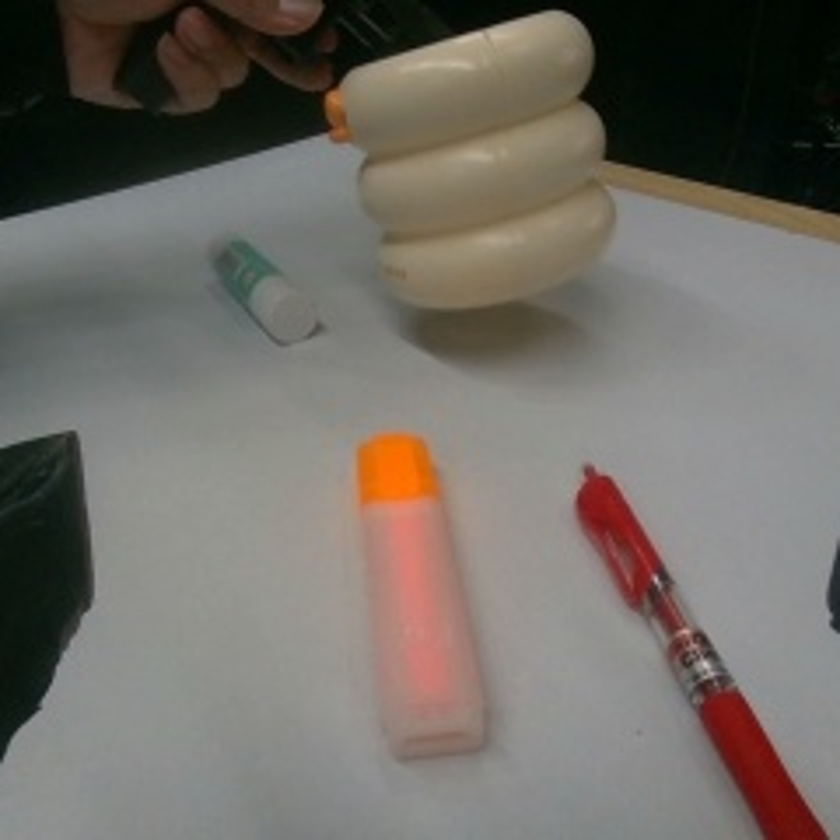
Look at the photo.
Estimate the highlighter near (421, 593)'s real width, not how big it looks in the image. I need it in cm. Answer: Approximately 2.8 cm.
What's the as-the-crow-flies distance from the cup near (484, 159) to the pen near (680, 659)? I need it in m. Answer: Approximately 0.182 m.
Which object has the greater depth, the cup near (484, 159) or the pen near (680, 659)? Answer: Looks like the cup.
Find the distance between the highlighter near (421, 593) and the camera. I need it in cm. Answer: Close to 21.0 cm.
